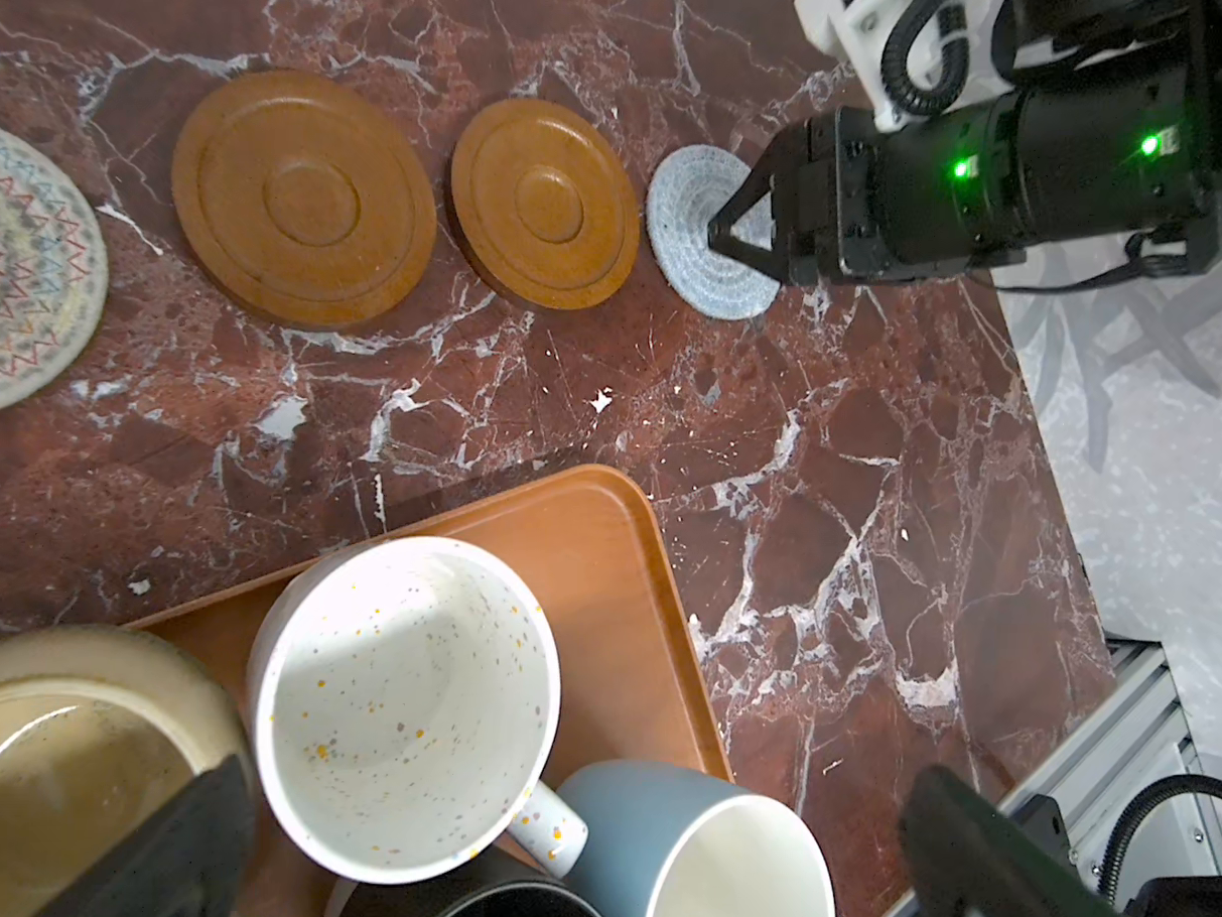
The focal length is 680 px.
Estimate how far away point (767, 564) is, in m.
0.40
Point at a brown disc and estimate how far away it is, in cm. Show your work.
Pixel: (305, 203)
Edge pixels: (200, 258), (406, 140)
Size in the image = sqrt((406 - 200)**2 + (258 - 140)**2) = 237 px
Actual size ~ 10.6 cm
Distance = focal length * actual size / size in the image = 680 * 10.6 / 237 = 30.4 cm
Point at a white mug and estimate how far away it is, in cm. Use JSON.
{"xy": [406, 681], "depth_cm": 28.1}
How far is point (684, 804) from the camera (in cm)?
23.9
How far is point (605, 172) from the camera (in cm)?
37.8
